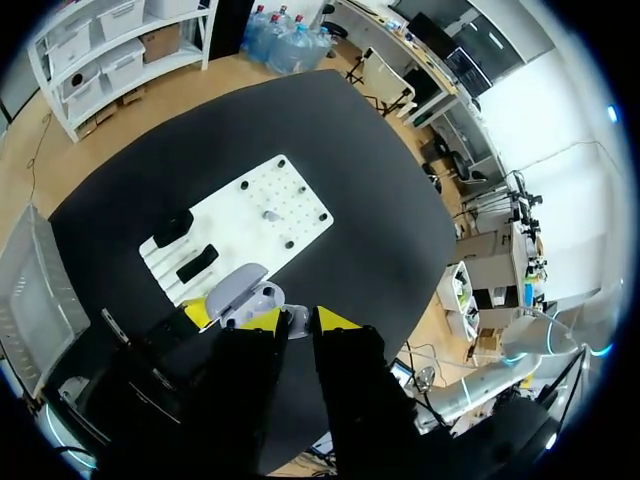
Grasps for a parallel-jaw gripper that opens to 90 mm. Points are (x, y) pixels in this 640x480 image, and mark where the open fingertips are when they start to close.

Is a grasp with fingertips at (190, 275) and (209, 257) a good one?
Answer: No

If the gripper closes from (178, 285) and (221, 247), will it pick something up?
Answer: Yes

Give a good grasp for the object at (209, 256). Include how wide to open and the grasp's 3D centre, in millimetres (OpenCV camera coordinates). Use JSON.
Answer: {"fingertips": [[190, 253], [207, 277]], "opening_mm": 43, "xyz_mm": [-153, 45, 269]}

